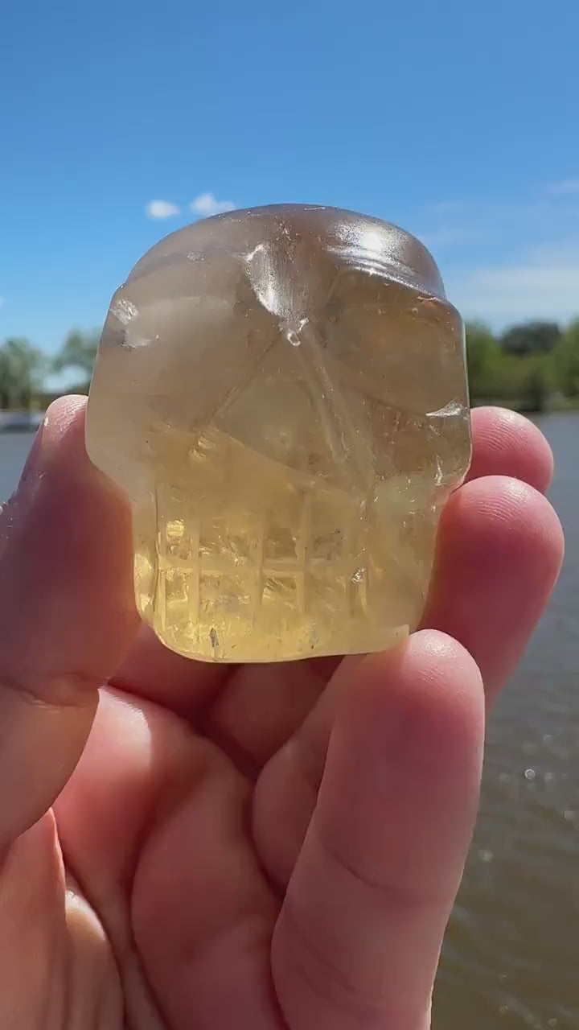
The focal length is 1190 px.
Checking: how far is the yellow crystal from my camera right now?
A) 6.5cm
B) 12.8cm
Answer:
B)
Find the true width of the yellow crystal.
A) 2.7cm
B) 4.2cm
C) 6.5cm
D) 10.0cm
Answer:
B)
